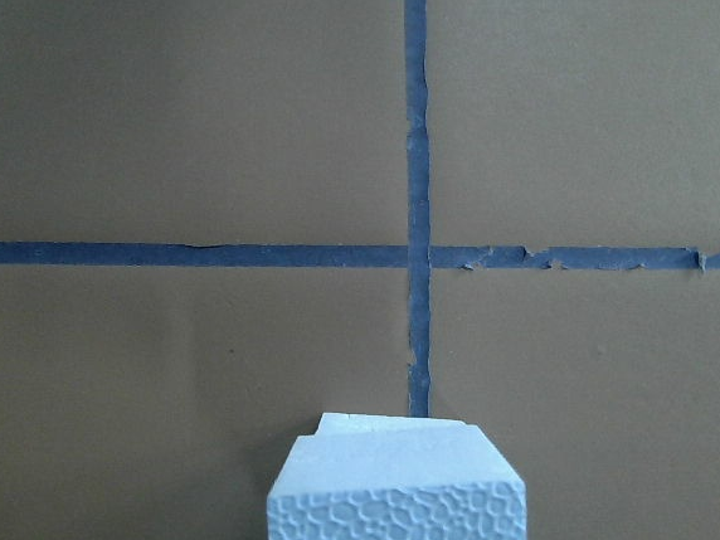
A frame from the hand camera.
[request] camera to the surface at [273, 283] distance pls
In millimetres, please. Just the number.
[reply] 259
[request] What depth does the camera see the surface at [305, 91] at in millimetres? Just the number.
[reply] 264
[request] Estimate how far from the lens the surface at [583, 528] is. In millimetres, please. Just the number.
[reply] 254
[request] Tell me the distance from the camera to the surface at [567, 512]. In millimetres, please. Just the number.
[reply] 254
